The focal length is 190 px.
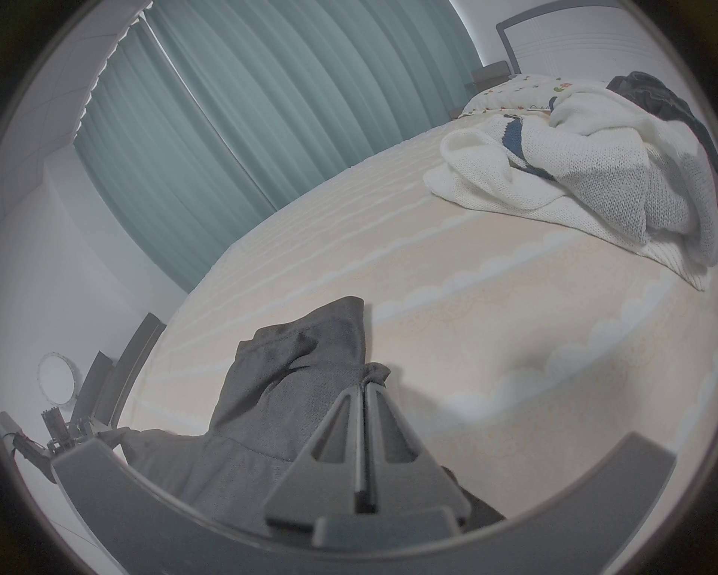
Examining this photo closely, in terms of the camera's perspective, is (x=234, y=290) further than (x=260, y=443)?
Yes

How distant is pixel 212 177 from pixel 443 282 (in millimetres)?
1698

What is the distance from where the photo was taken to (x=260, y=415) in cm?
11.0

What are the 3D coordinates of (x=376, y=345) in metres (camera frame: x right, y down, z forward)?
(0.012, 0.038, 0.125)

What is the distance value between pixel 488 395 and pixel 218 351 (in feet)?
1.022

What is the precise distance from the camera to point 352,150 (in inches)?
42.25

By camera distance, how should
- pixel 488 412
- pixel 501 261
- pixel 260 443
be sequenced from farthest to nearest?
pixel 501 261 > pixel 260 443 > pixel 488 412

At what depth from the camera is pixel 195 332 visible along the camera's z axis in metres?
0.354

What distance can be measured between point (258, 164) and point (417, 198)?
4.393 ft

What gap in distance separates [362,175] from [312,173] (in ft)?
2.633

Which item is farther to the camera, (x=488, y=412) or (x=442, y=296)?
(x=442, y=296)

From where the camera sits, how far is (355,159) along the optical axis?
1.113 m

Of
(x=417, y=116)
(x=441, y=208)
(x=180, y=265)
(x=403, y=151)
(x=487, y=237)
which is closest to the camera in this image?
(x=487, y=237)

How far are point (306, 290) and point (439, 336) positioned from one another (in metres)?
0.158

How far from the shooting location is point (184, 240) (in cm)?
141.0

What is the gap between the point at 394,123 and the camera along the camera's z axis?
37.90 inches

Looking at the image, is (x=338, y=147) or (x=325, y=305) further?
(x=338, y=147)

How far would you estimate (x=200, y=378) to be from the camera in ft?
0.696

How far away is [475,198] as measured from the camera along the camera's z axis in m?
0.163

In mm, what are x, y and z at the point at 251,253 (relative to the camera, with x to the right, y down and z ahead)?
(-340, -108, 561)

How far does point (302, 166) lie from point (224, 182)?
61.7 cm

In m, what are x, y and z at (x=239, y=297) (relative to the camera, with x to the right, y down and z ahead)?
(-0.226, 0.019, 0.332)

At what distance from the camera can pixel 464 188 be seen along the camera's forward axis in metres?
0.167
